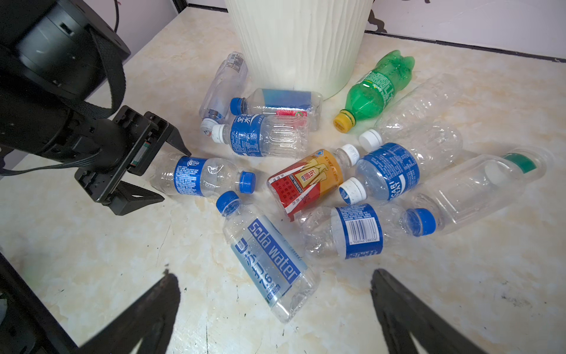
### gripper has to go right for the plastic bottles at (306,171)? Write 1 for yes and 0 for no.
1

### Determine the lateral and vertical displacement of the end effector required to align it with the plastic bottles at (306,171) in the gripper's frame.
4.4 centimeters right, 3.2 centimeters down.

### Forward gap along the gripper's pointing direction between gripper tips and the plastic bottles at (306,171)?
About 16.8 centimeters.

